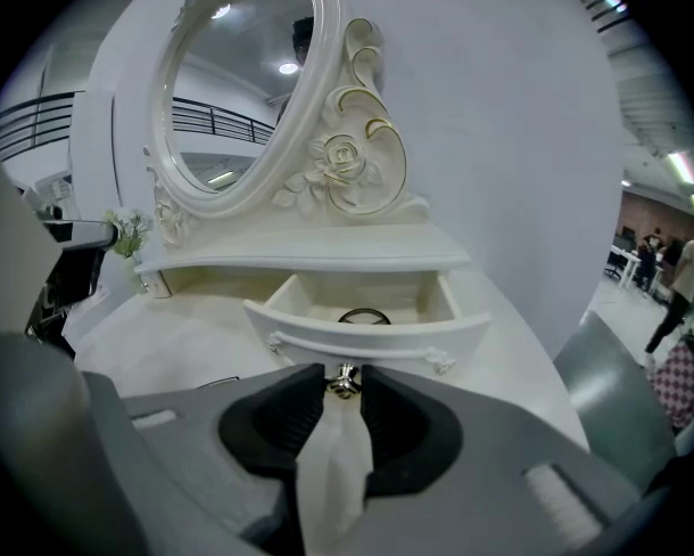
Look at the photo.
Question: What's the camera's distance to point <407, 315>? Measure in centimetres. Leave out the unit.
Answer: 18.1

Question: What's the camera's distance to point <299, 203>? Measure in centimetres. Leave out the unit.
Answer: 26.6

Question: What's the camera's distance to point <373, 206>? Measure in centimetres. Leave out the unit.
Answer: 24.2

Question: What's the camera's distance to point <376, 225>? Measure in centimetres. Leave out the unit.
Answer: 25.7

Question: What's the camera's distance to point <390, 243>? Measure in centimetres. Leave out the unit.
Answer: 17.3

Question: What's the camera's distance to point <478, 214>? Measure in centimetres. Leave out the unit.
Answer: 23.6

